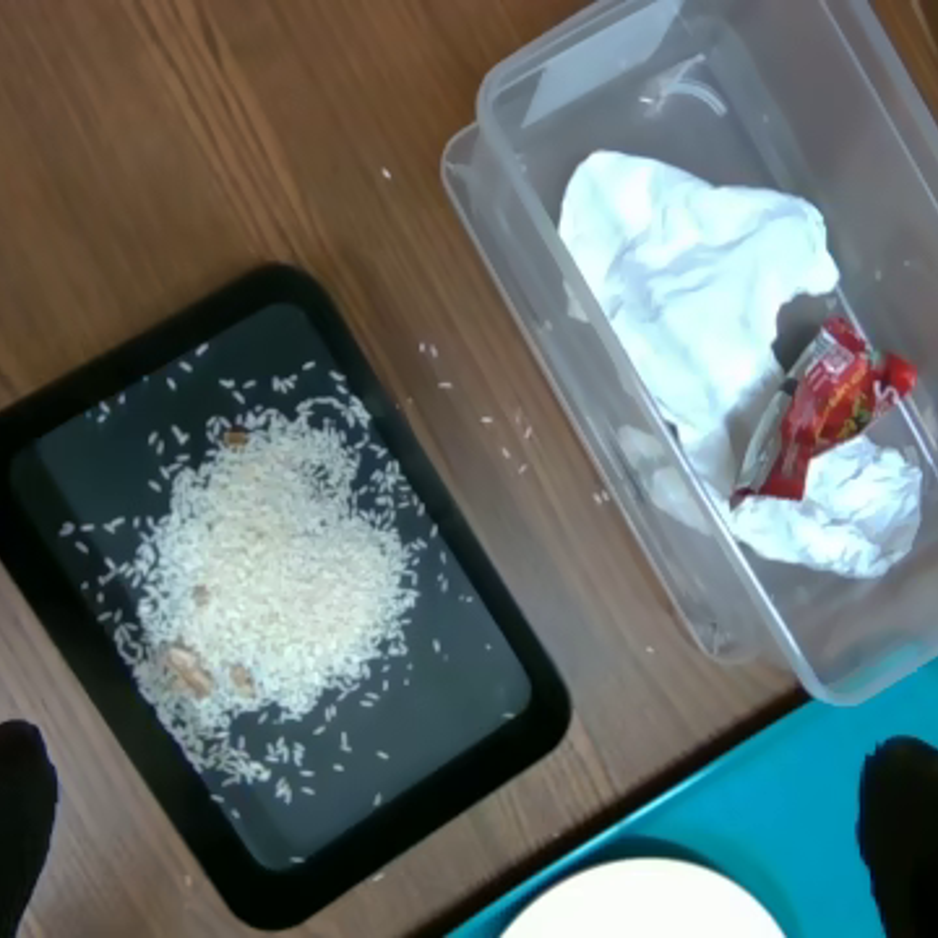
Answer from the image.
> how much further forward from the fingertips to the black tray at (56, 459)
approximately 29.8 cm
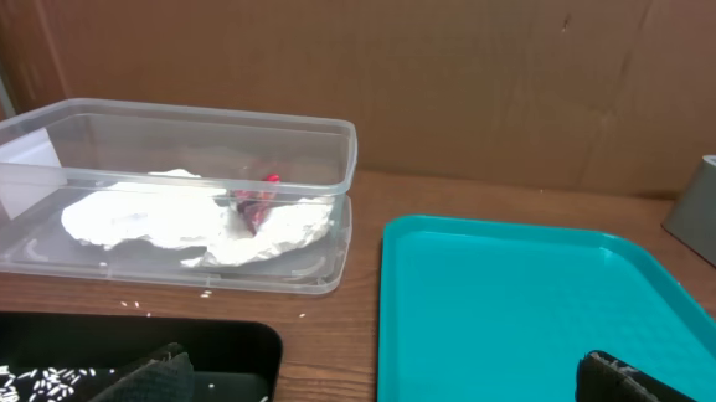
> how much further forward from the fingertips to the black tray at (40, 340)
approximately 12.8 cm
